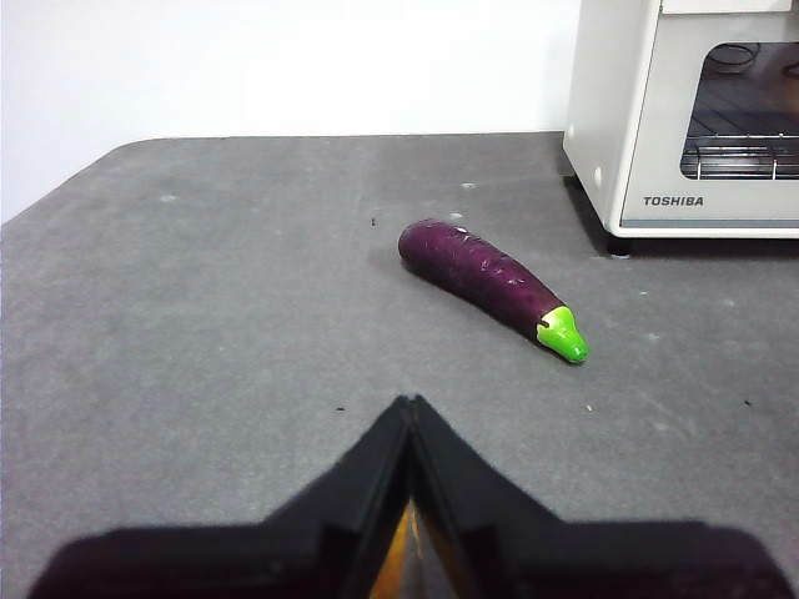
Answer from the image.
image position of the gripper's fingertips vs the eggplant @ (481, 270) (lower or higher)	lower
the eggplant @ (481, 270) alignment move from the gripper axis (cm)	right by 4.6 and down by 3.9
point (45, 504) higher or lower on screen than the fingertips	lower
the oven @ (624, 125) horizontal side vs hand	right
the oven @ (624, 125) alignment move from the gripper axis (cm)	right by 14.5 and up by 4.7
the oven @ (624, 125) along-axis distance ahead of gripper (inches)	11.7
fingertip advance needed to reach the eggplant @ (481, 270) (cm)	24.5
